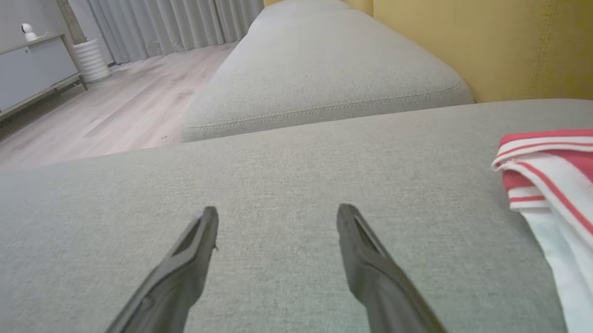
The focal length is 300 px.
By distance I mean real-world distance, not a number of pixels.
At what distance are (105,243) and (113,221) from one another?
2.9cm

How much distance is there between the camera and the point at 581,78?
444 millimetres

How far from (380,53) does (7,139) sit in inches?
92.25

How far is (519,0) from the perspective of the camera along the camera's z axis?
0.459 metres

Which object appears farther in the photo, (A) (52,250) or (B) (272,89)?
(B) (272,89)

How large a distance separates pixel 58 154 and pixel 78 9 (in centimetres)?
241.8

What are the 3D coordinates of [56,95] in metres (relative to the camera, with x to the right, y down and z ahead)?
(-2.217, -0.670, 2.614)

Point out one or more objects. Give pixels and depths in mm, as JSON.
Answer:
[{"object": "garment", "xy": [592, 190], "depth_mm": 160}]

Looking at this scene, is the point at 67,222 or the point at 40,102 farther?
the point at 40,102

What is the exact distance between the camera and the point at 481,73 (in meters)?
0.553

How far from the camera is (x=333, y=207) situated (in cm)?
22.1

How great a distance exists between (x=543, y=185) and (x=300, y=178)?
6.28 inches

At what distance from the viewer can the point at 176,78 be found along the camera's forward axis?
2359 mm

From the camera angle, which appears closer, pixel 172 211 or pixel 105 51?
pixel 172 211

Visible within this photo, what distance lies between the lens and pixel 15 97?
1.882m

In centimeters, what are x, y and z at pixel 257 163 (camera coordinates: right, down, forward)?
(-3.9, -0.3, 29.6)

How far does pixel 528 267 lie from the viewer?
0.541ft

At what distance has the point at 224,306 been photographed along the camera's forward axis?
0.534 ft
